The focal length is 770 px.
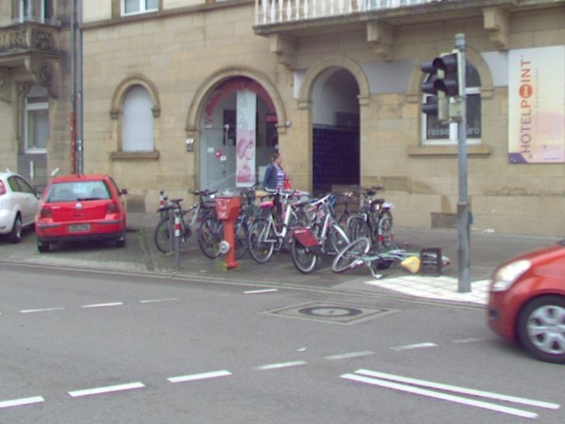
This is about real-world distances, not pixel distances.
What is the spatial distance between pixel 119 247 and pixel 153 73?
23.2 feet

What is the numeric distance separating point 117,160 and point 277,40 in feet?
21.1

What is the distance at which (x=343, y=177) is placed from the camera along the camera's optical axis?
63.8ft

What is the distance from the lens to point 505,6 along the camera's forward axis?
14727 millimetres

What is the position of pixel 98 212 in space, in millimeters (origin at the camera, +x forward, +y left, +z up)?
(14657, 3480, -15)

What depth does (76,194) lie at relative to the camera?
48.0ft

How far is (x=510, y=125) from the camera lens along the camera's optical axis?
15.3 metres

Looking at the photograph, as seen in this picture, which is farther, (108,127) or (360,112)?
(108,127)

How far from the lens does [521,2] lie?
1468cm

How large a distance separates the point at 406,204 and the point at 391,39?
3.51 meters

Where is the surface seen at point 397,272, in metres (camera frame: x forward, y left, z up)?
(11.67, -1.72, -0.88)

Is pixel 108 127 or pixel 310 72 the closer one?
pixel 310 72

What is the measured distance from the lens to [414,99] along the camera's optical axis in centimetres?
1654

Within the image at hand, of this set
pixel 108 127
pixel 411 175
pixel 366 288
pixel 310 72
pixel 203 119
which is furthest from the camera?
pixel 108 127

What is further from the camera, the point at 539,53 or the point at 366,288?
the point at 539,53

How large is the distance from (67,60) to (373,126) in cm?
1043

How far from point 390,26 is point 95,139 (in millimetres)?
9752

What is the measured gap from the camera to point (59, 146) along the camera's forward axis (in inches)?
911

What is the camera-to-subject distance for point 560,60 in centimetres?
1481

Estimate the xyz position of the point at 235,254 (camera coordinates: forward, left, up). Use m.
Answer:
(12.21, 0.74, -0.65)

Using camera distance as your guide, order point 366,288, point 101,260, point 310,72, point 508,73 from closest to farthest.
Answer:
point 366,288, point 101,260, point 508,73, point 310,72

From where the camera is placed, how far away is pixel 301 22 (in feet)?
58.8

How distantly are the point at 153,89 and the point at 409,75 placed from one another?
7638 millimetres
